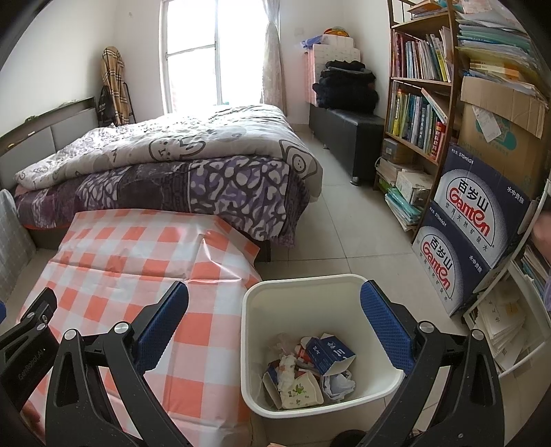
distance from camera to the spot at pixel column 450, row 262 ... 52.1 cm
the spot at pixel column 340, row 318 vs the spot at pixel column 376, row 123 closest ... The spot at pixel column 340, row 318
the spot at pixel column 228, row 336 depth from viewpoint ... 27.3 cm
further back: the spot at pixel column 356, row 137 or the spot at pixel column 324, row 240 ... The spot at pixel column 356, row 137
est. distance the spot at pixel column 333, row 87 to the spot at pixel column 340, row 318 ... 164.5 cm
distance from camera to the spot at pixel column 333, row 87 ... 137.7 cm
